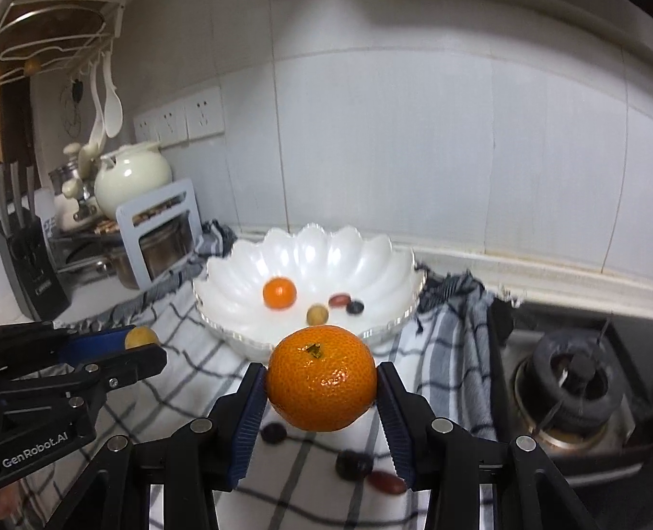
### Who's farther from the camera here, the surface at (508, 323) or the surface at (525, 245)?
[1] the surface at (508, 323)
[2] the surface at (525, 245)
[2]

### am i right that the surface at (218, 256) is further from camera than the surface at (439, 511)
[1] Yes
[2] No
[1]

### Along the viewing direction, how far away is the surface at (280, 365)?
[1] 10.7 centimeters
[2] 7.4 centimeters
[1]

### How much farther than the surface at (145, 366) is the surface at (343, 432) from the camera?
[1] 9.9 centimeters
[2] 4.5 centimeters
[3] 2.1 centimeters
[1]

### Kindly provide the distance between the surface at (280, 365) and the surface at (343, 432).
[1] 124.0 centimeters
[2] 32.2 centimeters
[3] 16.4 centimeters
[4] 63.2 centimeters
[3]

### What's the spatial distance between the surface at (439, 511) and the surface at (525, 245)?
[1] 22.5 centimeters
[2] 47.7 centimeters
[2]

